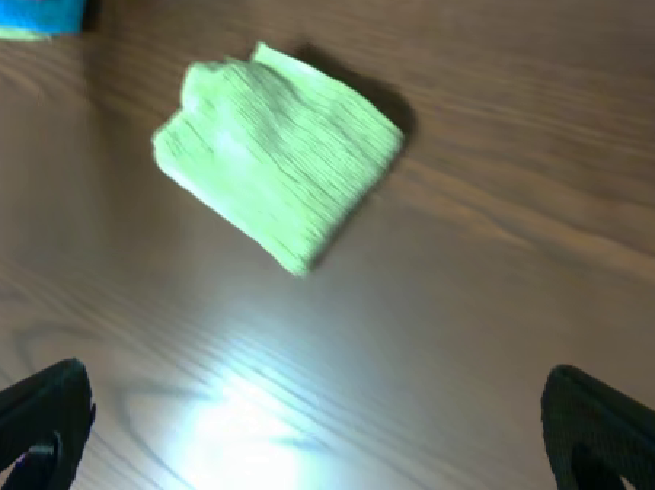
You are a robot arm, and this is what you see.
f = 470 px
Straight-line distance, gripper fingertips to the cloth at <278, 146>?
Looks like 0.245 m.
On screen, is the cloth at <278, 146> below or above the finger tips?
The cloth at <278, 146> appears above the finger tips in the shot.
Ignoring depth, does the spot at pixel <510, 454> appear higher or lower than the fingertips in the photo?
The spot at pixel <510, 454> is lower in the photo.
